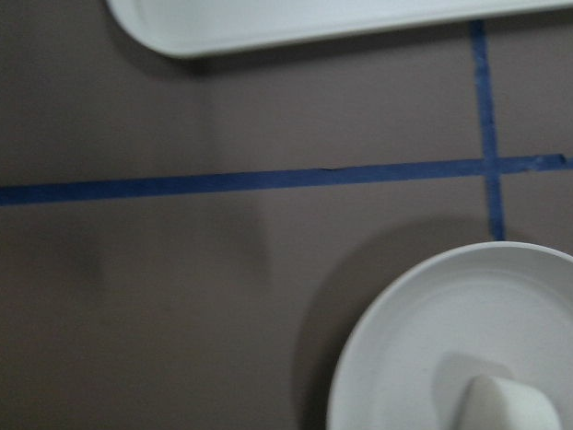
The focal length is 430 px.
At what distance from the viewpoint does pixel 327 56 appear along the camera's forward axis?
9.81 inches

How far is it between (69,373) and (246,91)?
184mm

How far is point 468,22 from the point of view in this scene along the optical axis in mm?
259

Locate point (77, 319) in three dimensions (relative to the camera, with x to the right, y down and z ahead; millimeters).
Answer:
(-114, 57, 235)

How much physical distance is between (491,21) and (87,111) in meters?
0.243

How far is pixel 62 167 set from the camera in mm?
233

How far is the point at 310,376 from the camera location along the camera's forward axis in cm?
24.9

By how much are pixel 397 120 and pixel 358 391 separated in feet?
0.524

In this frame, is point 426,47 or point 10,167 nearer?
point 10,167

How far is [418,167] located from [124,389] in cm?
21.1

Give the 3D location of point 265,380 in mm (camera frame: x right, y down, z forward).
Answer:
(-12, 96, 247)

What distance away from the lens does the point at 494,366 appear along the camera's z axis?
0.259 meters

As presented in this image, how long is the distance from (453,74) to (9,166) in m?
0.258

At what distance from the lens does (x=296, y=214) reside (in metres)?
0.248

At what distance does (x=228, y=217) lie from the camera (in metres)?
0.244

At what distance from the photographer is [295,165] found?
0.812 feet

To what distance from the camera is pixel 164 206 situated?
0.240 meters

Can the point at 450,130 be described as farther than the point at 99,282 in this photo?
Yes

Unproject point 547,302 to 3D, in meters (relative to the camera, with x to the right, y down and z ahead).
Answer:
(0.160, 0.054, 0.261)

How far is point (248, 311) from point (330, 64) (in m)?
0.150
